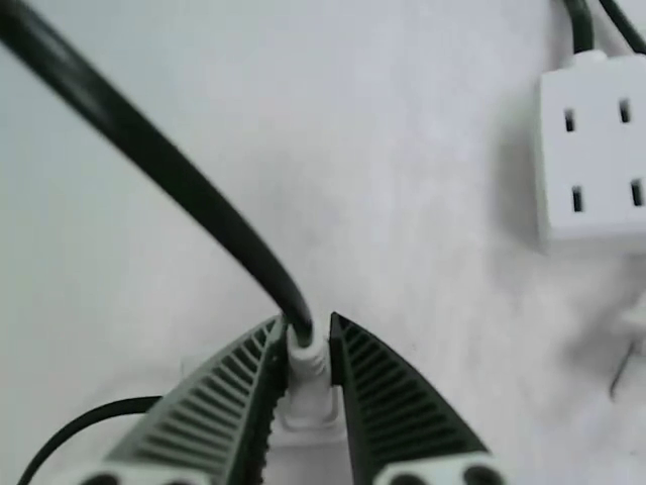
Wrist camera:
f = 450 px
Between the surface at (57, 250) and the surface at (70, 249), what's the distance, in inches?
Approx. 0.4 in

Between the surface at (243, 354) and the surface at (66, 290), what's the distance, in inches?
Approx. 5.6 in

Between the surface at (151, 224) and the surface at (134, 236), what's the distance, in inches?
Approx. 0.4 in

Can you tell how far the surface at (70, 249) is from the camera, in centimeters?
Approx. 21.6 cm

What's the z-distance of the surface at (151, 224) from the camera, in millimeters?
Approx. 198 mm

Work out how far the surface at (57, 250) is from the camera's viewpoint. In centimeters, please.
Approx. 22.0 cm

